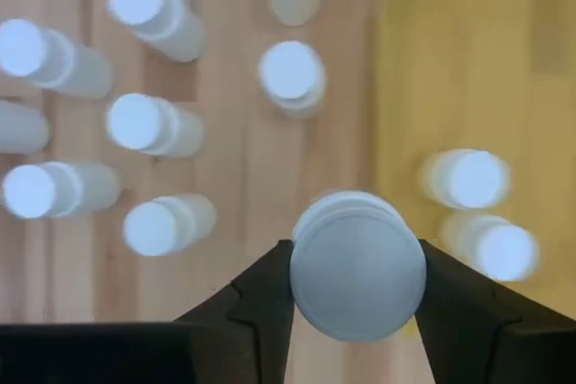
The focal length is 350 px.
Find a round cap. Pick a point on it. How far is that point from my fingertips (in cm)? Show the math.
Where the fingertips would meet: at (352, 252), depth ≈ 10.9 cm
Round cap: at (290, 64), depth ≈ 21.0 cm
Forward = object depth − fingertip depth = 21.0 − 10.9 = 10.1 cm
Right of the fingertips ≈ -2.8 cm
Down from the fingertips ≈ -9.7 cm
Straight-line distance = √(forward² + right² + down²) = √(10.1² + (-2.8)² + (-9.7)²) = 14.3 cm
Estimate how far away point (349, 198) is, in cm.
10.3
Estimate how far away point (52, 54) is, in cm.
22.3
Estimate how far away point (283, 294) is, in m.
0.080
